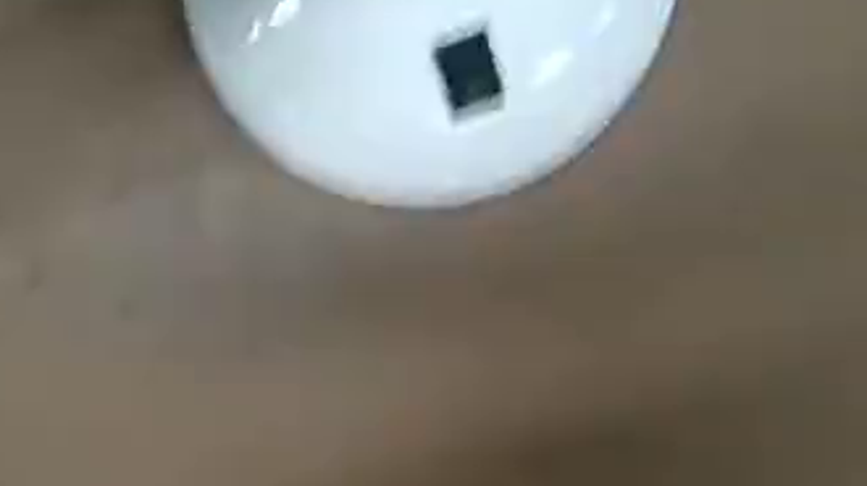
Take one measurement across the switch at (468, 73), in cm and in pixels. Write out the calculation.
Physical size ~ 1.9 cm
Endpoints: (458, 38), (479, 108)
Apparent size = sqrt((479 - 458)**2 + (108 - 38)**2) = 73 px
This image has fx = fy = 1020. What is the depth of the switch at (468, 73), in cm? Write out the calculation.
Depth = focal length * physical size / apparent size = 1020 * 1.9 / 73 = 26.5 cm
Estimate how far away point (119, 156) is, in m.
0.309
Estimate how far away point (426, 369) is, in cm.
31.1
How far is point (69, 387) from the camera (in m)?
0.327
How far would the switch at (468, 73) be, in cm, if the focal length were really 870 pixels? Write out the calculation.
Depth = focal length * physical size / apparent size = 870 * 1.9 / 73 = 22.6 cm
